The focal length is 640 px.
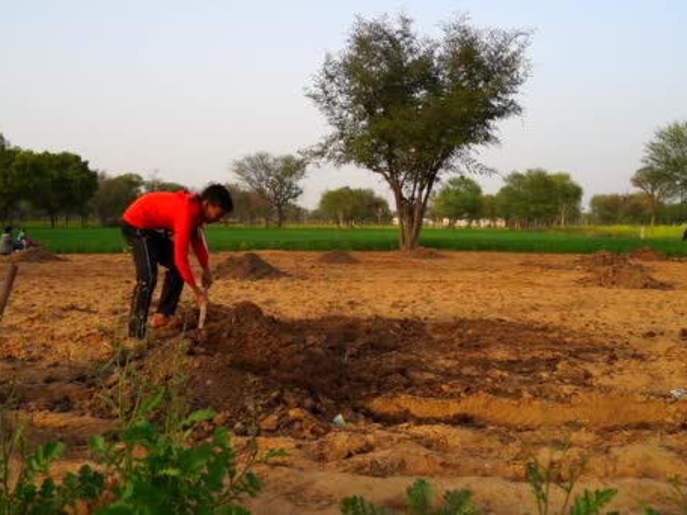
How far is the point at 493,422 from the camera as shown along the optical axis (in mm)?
4730

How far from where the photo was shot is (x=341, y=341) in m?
6.69

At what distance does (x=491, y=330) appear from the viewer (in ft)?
24.5

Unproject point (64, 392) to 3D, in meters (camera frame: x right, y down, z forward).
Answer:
(-2.02, 0.97, 4.58)

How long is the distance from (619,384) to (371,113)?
67.3 feet

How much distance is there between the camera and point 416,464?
3.31 m

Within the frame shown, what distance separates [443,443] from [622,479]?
1008 mm

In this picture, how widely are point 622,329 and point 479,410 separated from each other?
3.82 metres

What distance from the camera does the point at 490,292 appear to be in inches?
461

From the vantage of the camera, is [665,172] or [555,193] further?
[555,193]

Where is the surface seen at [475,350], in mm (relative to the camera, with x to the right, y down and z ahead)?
(1340, 943, 6557)

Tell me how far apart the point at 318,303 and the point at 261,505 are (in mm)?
7001

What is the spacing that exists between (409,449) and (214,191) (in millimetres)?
2822

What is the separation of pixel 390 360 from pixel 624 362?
2.23 meters

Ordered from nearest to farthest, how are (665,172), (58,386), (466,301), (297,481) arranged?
(297,481) → (58,386) → (466,301) → (665,172)

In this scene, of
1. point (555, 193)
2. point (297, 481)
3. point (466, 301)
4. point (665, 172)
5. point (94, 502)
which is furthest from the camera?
point (555, 193)

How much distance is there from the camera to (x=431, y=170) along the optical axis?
2561 centimetres

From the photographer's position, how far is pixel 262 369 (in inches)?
201

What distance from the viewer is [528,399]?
16.3 ft

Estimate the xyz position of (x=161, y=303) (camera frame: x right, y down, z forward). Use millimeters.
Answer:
(-1697, 430, 5954)

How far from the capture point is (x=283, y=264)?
19.1 meters

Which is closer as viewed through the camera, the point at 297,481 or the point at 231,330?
the point at 297,481

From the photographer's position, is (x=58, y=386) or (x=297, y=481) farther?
(x=58, y=386)
